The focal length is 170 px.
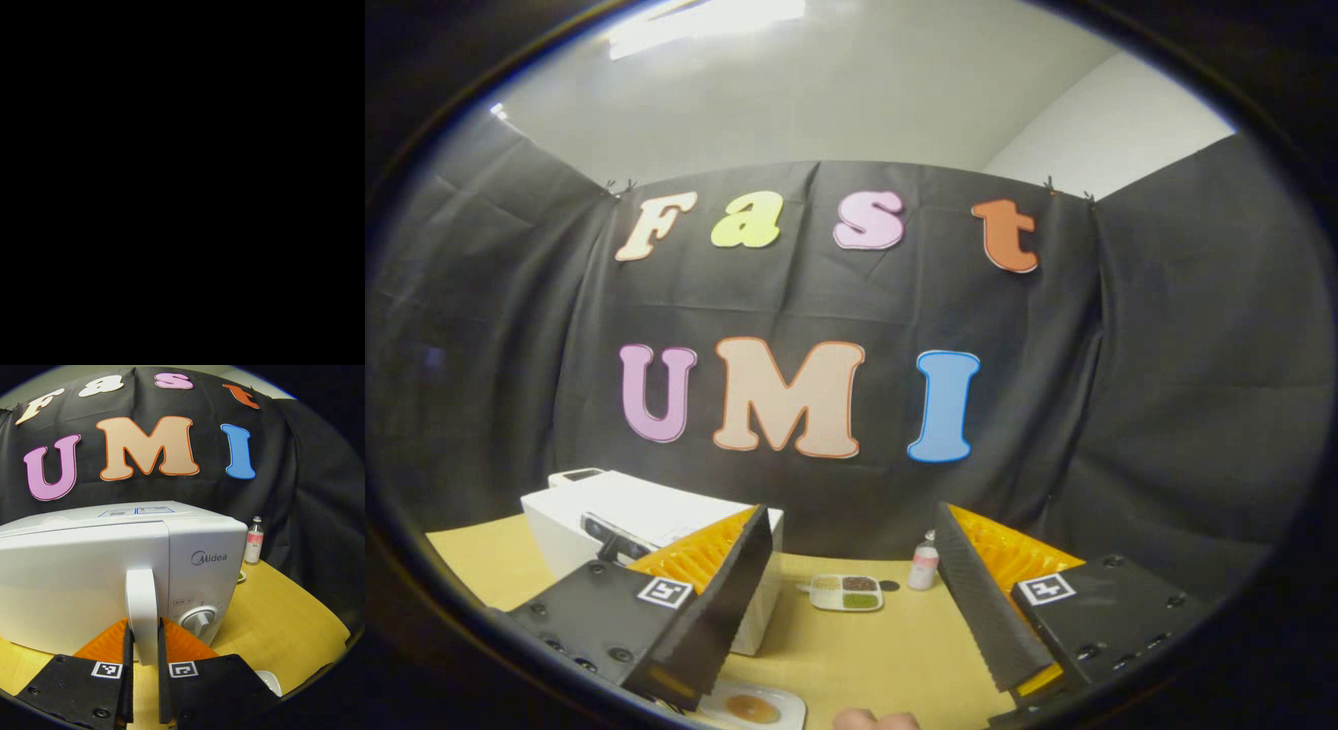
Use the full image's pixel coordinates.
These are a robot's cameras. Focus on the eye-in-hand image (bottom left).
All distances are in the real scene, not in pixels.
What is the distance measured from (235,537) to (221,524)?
1.7 centimetres

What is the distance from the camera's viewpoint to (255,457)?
53.2 cm

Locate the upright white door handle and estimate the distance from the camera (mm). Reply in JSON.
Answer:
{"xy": [141, 599], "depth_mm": 99}

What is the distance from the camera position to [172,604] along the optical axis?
0.136 meters

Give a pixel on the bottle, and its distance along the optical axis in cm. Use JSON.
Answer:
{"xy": [254, 540], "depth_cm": 48.8}

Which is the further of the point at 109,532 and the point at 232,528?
the point at 232,528

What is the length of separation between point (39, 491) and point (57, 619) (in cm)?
63.0

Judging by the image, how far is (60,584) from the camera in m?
0.101

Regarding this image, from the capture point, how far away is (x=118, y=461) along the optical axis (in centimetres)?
45.4

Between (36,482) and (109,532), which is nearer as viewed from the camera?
(109,532)

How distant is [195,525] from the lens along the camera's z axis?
12.0cm

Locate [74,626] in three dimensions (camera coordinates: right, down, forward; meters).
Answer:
(-0.105, 0.094, 0.120)

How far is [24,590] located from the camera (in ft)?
0.303

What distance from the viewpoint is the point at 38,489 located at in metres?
0.414

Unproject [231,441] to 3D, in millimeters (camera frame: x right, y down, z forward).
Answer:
(220, -461, 486)

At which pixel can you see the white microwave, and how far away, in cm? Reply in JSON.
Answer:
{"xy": [65, 578], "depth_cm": 10.1}

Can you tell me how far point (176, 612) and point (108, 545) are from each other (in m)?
0.092

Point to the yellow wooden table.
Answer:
(278, 624)

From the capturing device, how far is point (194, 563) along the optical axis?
0.415ft

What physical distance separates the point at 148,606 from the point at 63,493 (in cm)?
60.6
